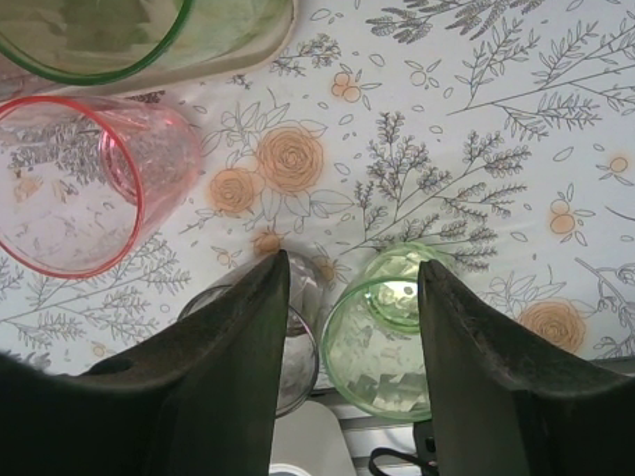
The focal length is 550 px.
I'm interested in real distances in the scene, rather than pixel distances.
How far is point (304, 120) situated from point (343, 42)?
1.88 inches

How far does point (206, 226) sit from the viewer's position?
34.0 centimetres

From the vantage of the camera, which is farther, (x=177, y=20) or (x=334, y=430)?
(x=334, y=430)

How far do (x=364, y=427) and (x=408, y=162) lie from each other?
6.99 inches

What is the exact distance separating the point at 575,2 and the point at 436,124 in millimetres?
92

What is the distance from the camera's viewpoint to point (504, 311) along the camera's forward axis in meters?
0.316

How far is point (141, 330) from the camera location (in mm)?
374

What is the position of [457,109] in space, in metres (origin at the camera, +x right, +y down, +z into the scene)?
(0.075, -0.069, 0.286)

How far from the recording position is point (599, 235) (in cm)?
29.0

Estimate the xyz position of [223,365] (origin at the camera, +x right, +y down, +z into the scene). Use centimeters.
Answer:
(-1.3, 1.8, 8.1)

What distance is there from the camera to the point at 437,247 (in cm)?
31.2

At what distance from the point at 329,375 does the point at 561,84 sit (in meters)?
0.188

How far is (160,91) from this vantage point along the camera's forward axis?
31.9 cm

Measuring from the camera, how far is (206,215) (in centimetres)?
33.7

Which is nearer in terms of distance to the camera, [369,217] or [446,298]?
[446,298]

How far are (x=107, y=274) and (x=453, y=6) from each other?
0.267 metres

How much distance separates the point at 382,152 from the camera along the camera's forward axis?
0.302 meters

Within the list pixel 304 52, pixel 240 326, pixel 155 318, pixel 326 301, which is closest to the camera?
pixel 240 326

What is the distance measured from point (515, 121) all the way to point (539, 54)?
0.036 m

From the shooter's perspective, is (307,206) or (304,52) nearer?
(304,52)

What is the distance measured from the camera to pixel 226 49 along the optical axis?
0.240 meters

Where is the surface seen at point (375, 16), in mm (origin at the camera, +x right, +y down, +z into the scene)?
(30, -117, 280)

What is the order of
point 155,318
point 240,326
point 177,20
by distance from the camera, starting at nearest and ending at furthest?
point 240,326
point 177,20
point 155,318
